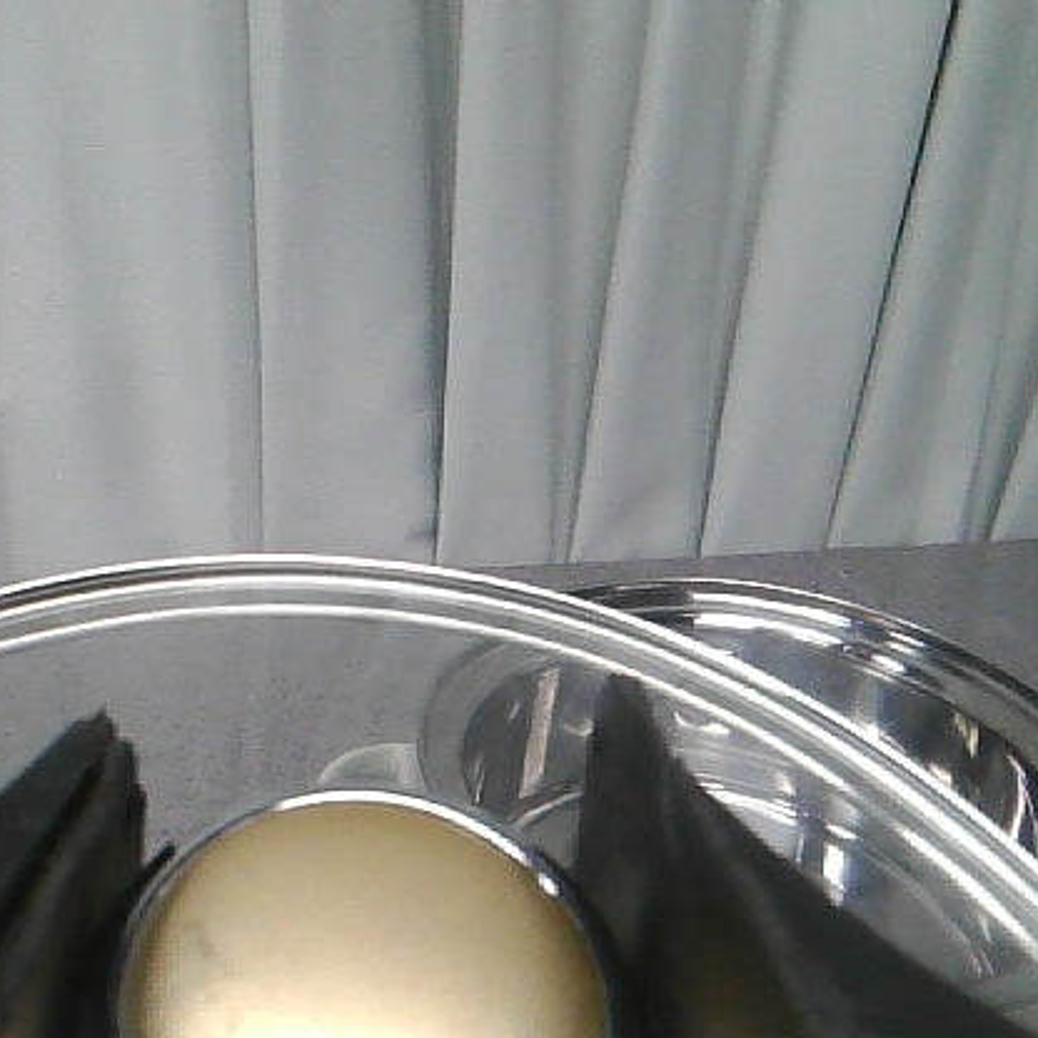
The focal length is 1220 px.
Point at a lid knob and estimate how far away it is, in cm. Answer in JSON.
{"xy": [373, 1001], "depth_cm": 9.3}
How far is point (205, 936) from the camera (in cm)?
9.7
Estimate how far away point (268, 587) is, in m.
0.231
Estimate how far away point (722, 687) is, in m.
0.213
